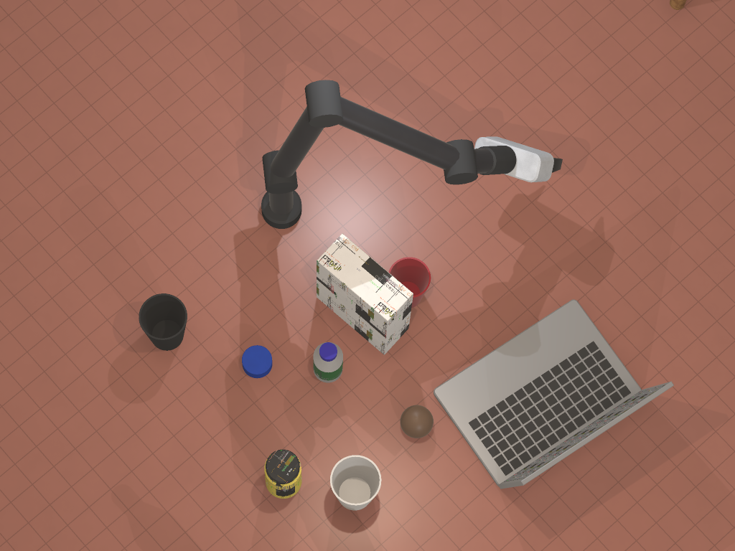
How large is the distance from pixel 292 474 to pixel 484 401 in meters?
0.377

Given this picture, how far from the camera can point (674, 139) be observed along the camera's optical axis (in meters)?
4.043

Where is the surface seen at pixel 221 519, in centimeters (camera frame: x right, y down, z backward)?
(-24.6, 41.1, -381.6)

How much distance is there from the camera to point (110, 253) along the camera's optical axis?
155.73 inches

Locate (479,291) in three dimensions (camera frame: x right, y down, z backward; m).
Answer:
(0.196, 0.028, -3.948)

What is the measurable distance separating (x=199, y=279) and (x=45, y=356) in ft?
0.975

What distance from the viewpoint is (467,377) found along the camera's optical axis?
388.8 centimetres

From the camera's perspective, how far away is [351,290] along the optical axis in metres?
3.730

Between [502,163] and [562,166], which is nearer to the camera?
[502,163]

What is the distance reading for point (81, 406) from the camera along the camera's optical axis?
3.870 m

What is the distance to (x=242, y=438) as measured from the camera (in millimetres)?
3859

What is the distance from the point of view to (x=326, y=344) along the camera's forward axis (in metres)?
3.798

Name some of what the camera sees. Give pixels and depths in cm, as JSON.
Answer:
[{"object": "bottle", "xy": [328, 362], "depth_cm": 380.5}, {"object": "box", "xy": [363, 293], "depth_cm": 372.7}]

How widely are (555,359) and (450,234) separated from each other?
29.2cm

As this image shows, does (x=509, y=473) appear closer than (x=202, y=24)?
Yes

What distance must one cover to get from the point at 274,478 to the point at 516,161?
0.664m

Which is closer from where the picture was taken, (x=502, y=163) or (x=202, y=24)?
(x=502, y=163)

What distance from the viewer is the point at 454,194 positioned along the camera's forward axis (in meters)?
4.002
